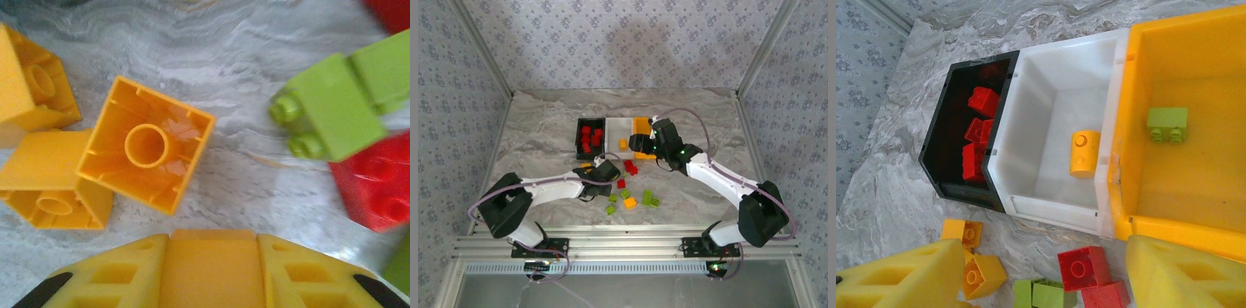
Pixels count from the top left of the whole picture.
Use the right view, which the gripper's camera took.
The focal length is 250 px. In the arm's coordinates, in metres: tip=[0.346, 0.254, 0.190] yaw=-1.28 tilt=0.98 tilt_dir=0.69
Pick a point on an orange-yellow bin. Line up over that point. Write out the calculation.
Orange-yellow bin: pixel (1195, 173)
Where the gripper would land: (1138, 259)
Error right in the image ≈ 0.061 m
Error up in the image ≈ 0.069 m
Image right, in the arm's axes = (cos(yaw), sin(yaw)) = (cos(-1.28), sin(-1.28)) = (0.287, -0.958)
Image up, in the arm's axes = (-sin(yaw), cos(yaw)) = (0.958, 0.287)
Move = error right · image right + error up · image up = 0.061 · (0.287, -0.958) + 0.069 · (0.958, 0.287) = (0.084, -0.039) m
Goal = tip + move = (0.346, 0.254) + (0.084, -0.039) = (0.430, 0.215) m
Length of the move = √(0.084² + (-0.039)²) = 0.093 m
Already lined up (within 0.02 m)? 0.093 ≥ 0.02, so no
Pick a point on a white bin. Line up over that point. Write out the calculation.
White bin: pixel (1041, 97)
Where the gripper would land: (1138, 259)
Error right in the image ≈ -0.075 m
Error up in the image ≈ 0.184 m
Image right, in the arm's axes = (cos(yaw), sin(yaw)) = (cos(-1.28), sin(-1.28)) = (0.287, -0.958)
Image up, in the arm's axes = (-sin(yaw), cos(yaw)) = (0.958, 0.287)
Move = error right · image right + error up · image up = -0.075 · (0.287, -0.958) + 0.184 · (0.958, 0.287) = (0.155, 0.125) m
Goal = tip + move = (0.346, 0.254) + (0.155, 0.125) = (0.501, 0.379) m
Length of the move = √(0.155² + 0.125²) = 0.199 m
Already lined up (within 0.02 m)? 0.199 ≥ 0.02, so no
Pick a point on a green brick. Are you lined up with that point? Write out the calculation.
Green brick: pixel (1167, 123)
Where the gripper would land: (1138, 259)
Error right in the image ≈ 0.050 m
Error up in the image ≈ 0.107 m
Image right, in the arm's axes = (cos(yaw), sin(yaw)) = (cos(-1.28), sin(-1.28)) = (0.287, -0.958)
Image up, in the arm's axes = (-sin(yaw), cos(yaw)) = (0.958, 0.287)
Move = error right · image right + error up · image up = 0.050 · (0.287, -0.958) + 0.107 · (0.958, 0.287) = (0.117, -0.017) m
Goal = tip + move = (0.346, 0.254) + (0.117, -0.017) = (0.463, 0.237) m
Length of the move = √(0.117² + (-0.017)²) = 0.118 m
Lined up (within 0.02 m)? 0.118 ≥ 0.02, so no
